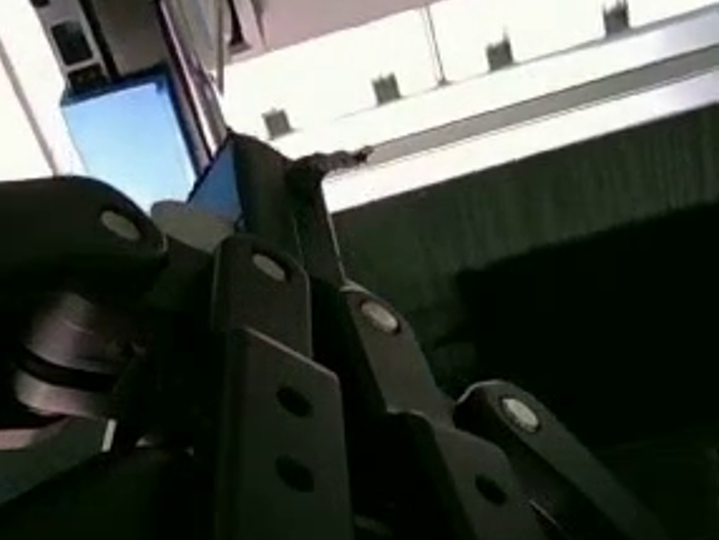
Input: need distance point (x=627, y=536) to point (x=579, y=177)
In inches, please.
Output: around 48.6 inches
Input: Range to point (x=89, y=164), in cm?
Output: around 18.2 centimeters
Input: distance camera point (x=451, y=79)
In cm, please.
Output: around 35.4 centimeters
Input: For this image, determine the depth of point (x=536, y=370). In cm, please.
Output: around 120.9 centimeters
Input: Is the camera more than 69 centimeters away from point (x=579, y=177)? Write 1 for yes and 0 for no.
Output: 1
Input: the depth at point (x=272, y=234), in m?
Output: around 0.137 meters
